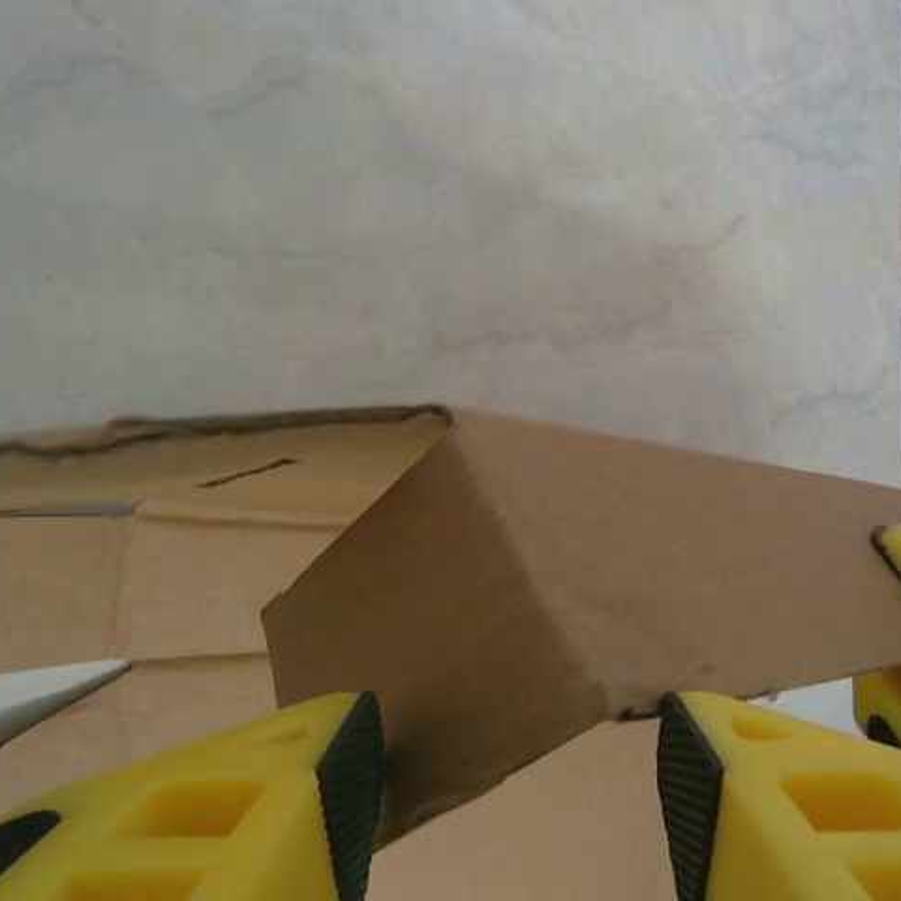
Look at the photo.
Would the jaws have to travel up or down in the wrist-cam image to be aimed directly at the cardboard seen at column 515, row 577?

Up

How far in the gripper's pointing direction does the cardboard seen at column 515, row 577 lie beyond the fingertips?

Around 1.1 centimeters

